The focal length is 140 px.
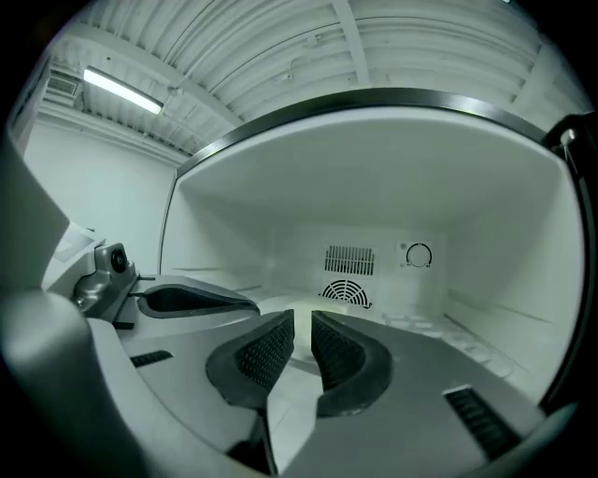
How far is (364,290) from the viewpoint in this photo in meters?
0.238

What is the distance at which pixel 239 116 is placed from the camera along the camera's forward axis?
2641mm

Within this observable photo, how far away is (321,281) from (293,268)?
6.7 centimetres

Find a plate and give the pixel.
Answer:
[304, 305]

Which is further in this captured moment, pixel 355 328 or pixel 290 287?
pixel 290 287

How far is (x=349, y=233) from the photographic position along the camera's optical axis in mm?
263

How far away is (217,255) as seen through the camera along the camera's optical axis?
211 mm

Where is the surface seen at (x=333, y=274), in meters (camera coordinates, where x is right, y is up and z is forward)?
(0.066, -0.067, 0.267)

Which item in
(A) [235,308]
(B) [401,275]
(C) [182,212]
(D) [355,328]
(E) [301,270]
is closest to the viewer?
(D) [355,328]

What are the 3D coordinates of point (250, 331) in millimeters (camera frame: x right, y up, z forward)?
(-27, -51, 67)

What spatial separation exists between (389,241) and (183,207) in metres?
0.333

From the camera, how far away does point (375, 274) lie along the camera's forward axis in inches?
9.26

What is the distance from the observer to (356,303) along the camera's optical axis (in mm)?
241

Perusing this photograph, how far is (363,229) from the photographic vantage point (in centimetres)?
25.4

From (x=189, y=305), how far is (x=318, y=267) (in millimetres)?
227

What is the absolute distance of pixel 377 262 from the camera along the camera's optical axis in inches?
9.31

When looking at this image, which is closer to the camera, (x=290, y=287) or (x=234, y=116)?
(x=290, y=287)

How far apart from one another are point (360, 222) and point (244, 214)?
0.213 metres
